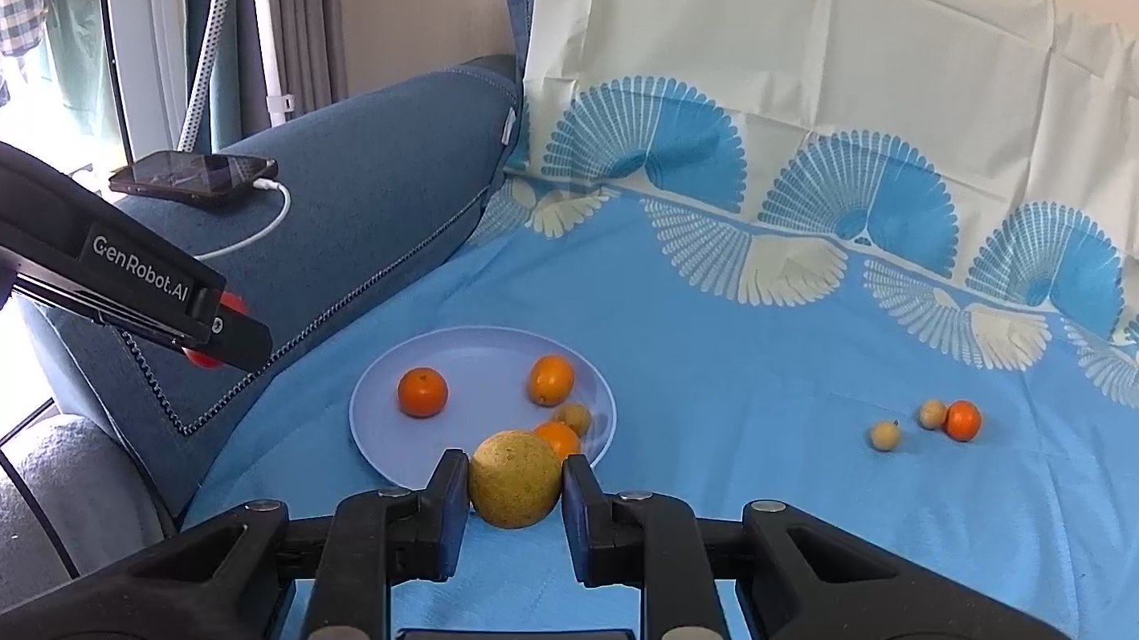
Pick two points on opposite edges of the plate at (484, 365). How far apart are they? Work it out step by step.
Physical size ~ 18.8 cm
Edge pixels: (350, 419), (608, 384)
Apparent size = sqrt((608 - 350)**2 + (419 - 384)**2) = 260 px
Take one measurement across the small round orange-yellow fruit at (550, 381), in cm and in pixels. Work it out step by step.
Physical size ~ 3.9 cm
Edge pixels: (541, 404), (561, 356)
Apparent size = sqrt((561 - 541)**2 + (404 - 356)**2) = 52 px
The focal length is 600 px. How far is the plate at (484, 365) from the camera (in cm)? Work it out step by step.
Depth = focal length * physical size / apparent size = 600 * 18.8 / 260 = 43.4 cm
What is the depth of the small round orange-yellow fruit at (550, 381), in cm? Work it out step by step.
Depth = focal length * physical size / apparent size = 600 * 3.9 / 52 = 45.0 cm
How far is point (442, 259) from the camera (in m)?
0.650
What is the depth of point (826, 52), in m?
0.585
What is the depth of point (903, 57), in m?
0.548
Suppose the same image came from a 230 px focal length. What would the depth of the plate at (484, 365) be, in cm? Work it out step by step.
Depth = focal length * physical size / apparent size = 230 * 18.8 / 260 = 16.6 cm
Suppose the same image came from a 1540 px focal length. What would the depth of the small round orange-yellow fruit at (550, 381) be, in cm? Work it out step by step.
Depth = focal length * physical size / apparent size = 1540 * 3.9 / 52 = 115.5 cm
